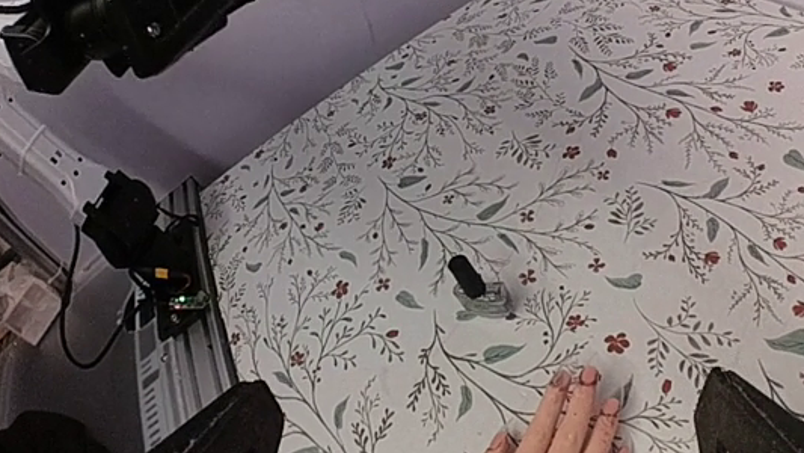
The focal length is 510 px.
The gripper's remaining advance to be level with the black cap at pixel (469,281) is 22 cm.
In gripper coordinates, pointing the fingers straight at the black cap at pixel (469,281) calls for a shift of 1 cm to the left and 15 cm down.
